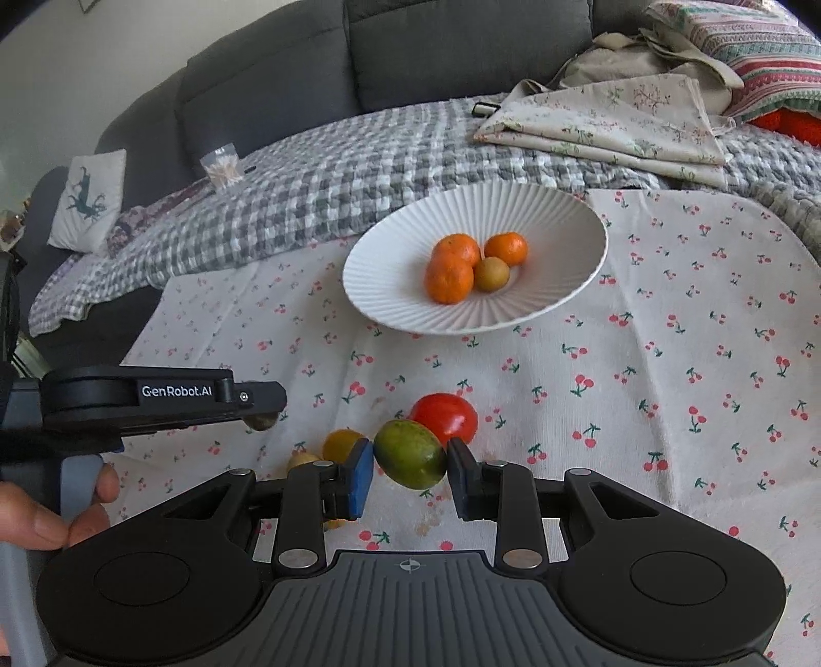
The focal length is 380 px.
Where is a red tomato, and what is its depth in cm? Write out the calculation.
Location: (449, 415)
Edges: (422, 397), (472, 437)
Span in pixels = sqrt((472 - 422)^2 + (437 - 397)^2) = 64 px
True span ≈ 3.5 cm
Distance from the camera = focal length * true span / span in pixels = 380 * 3.5 / 64 = 20.8 cm
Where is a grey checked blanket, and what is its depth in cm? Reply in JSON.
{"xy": [323, 183], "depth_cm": 43.9}
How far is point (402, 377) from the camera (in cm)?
26.6
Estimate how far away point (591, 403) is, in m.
0.21
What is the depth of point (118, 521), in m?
0.24
